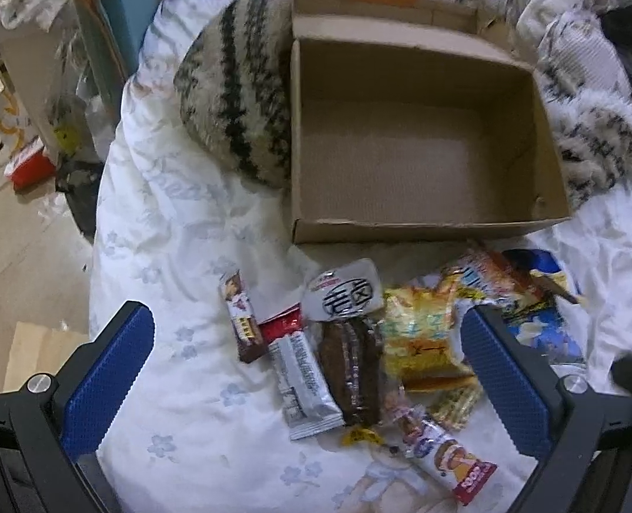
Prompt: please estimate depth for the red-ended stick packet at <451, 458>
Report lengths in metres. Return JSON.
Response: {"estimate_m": 0.241}

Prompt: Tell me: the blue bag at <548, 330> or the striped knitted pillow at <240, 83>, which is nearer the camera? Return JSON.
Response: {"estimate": "blue bag"}

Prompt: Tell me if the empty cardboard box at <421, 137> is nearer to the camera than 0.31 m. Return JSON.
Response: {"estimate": false}

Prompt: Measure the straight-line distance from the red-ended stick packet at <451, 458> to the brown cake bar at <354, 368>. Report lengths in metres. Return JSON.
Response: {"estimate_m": 0.112}

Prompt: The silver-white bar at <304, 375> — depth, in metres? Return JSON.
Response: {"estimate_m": 0.265}

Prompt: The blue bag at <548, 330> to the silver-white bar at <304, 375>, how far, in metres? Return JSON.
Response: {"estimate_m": 0.213}

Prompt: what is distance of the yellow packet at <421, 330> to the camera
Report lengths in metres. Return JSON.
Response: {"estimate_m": 0.259}

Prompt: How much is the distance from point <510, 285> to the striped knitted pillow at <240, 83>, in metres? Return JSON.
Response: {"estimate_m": 0.354}

